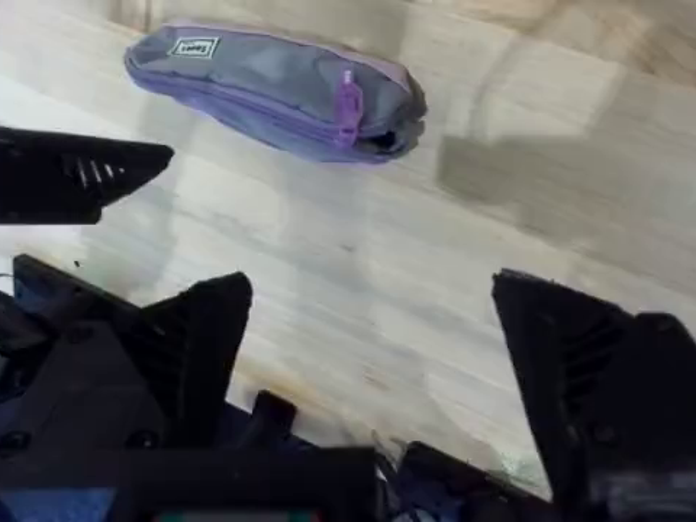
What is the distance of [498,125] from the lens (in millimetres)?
396

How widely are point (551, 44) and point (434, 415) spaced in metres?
0.34

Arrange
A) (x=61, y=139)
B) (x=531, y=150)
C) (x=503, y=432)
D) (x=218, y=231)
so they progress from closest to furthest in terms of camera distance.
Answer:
(x=61, y=139), (x=531, y=150), (x=503, y=432), (x=218, y=231)

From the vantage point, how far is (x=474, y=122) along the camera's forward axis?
0.40 metres

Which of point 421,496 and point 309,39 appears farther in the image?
point 421,496

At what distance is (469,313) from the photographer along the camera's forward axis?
0.46m

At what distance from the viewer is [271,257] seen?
0.51 metres

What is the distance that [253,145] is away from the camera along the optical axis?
0.48 meters

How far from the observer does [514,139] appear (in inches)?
15.54

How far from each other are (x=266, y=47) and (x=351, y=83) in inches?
3.27

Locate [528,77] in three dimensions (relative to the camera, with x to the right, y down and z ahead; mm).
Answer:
(130, -132, 376)

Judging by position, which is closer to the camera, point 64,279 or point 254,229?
point 254,229

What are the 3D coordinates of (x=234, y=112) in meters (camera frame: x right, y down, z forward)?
(-0.081, -0.106, 0.381)

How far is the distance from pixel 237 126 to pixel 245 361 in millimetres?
268

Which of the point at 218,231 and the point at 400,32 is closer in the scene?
the point at 400,32

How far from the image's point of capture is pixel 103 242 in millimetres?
586

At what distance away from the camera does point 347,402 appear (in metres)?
0.54

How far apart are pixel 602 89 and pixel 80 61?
462mm

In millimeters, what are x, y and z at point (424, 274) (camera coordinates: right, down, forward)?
(67, 12, 462)

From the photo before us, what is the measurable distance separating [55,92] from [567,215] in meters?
0.50

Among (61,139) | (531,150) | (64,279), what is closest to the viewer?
(61,139)

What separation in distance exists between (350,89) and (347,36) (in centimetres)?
9.1

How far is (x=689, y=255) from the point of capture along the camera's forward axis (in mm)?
379
